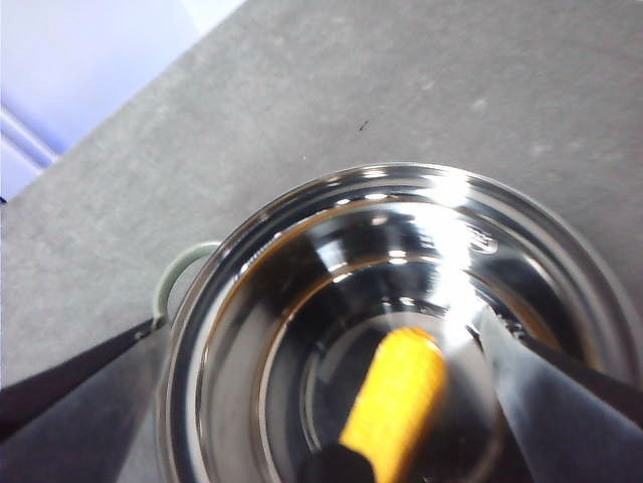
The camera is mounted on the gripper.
- gripper has to go right for the corn at pixel (397, 403)? True or false?
- True.
- Along the approach axis only, how far from the fingertips to the steamer at pixel (261, 301)?
- 15 cm.
- distance left right from fingers to the steamer at pixel (261, 301)?
- 4 cm to the left.
- The corn at pixel (397, 403): does the gripper go up or down in its camera picture to point straight at it?
- Down.
- How far is the corn at pixel (397, 403) beyond where the jaws currently end, along the gripper axis?
- 8 cm.
